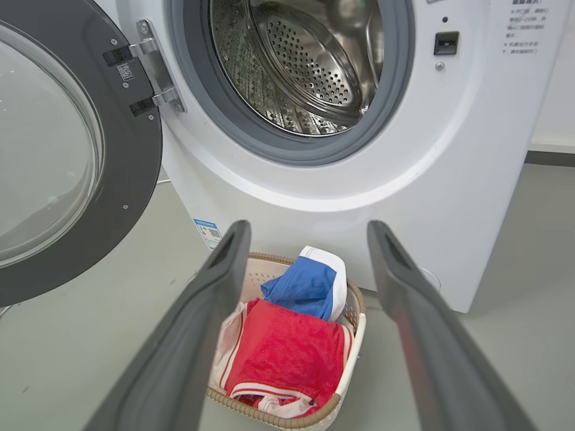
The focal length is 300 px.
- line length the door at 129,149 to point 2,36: 186 mm.
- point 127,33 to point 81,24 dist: 77 mm.
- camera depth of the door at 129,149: 466 mm.
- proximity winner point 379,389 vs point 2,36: Point 2,36.
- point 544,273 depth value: 581 mm.
